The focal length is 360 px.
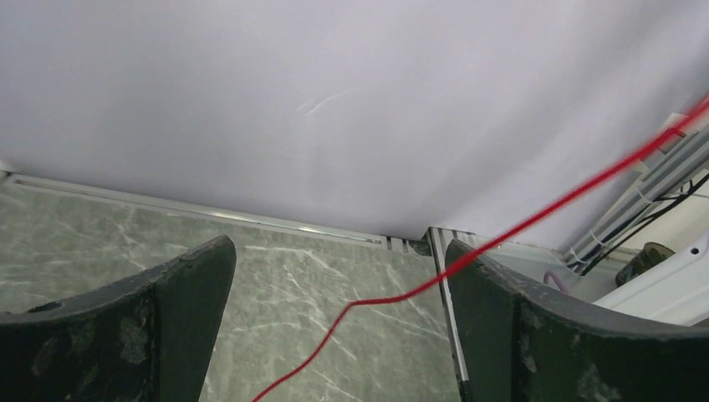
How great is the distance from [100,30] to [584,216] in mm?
796

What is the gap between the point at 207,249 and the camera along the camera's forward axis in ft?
0.413

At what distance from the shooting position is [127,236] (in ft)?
1.656

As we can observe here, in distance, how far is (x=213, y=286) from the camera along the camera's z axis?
12.7 cm

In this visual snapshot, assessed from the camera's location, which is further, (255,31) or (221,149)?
(221,149)

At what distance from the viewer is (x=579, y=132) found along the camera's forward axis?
53.3cm

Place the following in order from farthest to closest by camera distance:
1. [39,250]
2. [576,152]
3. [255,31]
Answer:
[576,152]
[39,250]
[255,31]

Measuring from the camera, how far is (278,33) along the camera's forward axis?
428 millimetres

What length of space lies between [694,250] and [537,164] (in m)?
0.292

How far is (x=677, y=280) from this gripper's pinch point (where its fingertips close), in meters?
0.322

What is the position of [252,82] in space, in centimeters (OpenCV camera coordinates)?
(-13.2, -15.7, 46.9)

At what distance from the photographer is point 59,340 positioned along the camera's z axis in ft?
0.200

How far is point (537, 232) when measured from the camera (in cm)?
68.3

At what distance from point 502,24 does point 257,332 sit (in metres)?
0.480

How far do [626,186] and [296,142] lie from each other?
56.0 centimetres

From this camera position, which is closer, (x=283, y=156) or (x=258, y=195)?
(x=283, y=156)

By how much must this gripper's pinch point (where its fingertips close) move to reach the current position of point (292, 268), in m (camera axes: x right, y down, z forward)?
(-0.085, 0.079, 0.387)

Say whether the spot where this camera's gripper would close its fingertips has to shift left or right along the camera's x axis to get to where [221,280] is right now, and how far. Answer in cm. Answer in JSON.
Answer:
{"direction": "left", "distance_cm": 4.3}

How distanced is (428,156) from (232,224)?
1.063 ft

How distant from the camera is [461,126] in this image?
1.708ft

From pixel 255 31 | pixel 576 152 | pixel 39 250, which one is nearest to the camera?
pixel 255 31

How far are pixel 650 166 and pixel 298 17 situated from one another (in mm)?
584

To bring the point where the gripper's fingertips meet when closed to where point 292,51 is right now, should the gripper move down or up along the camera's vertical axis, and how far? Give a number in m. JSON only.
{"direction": "up", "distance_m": 0.204}

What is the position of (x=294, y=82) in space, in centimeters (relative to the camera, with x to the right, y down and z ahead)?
(-7.7, -15.7, 47.0)

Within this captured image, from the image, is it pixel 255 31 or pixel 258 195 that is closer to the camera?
pixel 255 31

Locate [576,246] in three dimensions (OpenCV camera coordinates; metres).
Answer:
(0.429, 0.083, 0.689)

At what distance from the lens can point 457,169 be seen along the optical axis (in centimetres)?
57.5
